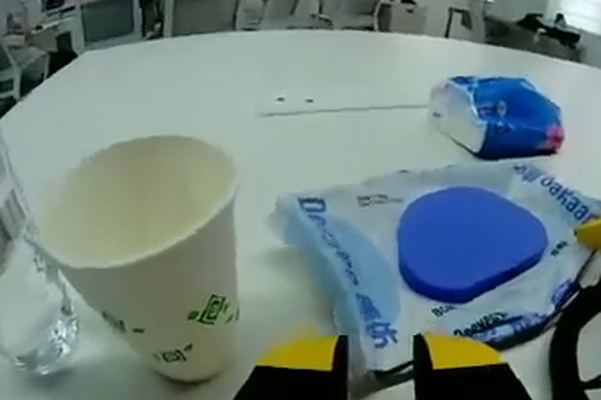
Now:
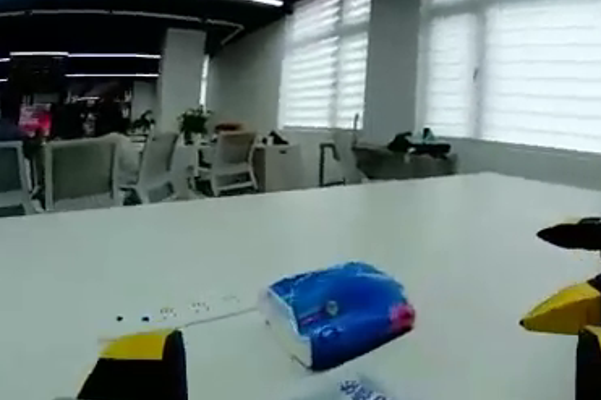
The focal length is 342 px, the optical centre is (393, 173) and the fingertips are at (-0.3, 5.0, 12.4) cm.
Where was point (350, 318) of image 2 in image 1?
[515, 122]
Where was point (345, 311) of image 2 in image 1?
[512, 115]
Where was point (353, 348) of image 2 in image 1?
[513, 150]
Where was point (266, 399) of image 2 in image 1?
[447, 162]
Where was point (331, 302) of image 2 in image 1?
[502, 102]
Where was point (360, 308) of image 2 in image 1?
[524, 116]
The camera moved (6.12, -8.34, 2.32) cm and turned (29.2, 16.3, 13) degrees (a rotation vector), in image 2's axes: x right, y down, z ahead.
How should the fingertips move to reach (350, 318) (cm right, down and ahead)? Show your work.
In image 1: (515, 122)
Lens distortion: too large to triangulate
Depth by eye ~ 32.1 cm
Right of the camera ~ -4.4 cm
Down from the camera ~ 14.7 cm
From the fingertips = (right, down, depth) - fingertips = (-4.4, 14.7, 32.1) - (-0.3, 5.0, 12.4) = (-4.1, 9.7, 19.7) cm
If I closed now, would that point be between the fingertips? no
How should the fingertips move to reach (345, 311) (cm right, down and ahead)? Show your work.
In image 1: (512, 115)
Lens distortion: too large to triangulate
Depth by eye ~ 32.8 cm
Right of the camera ~ -4.9 cm
Down from the camera ~ 14.2 cm
From the fingertips = (right, down, depth) - fingertips = (-4.9, 14.2, 32.8) - (-0.3, 5.0, 12.4) = (-4.6, 9.2, 20.4) cm
If I closed now, would that point be between the fingertips? no
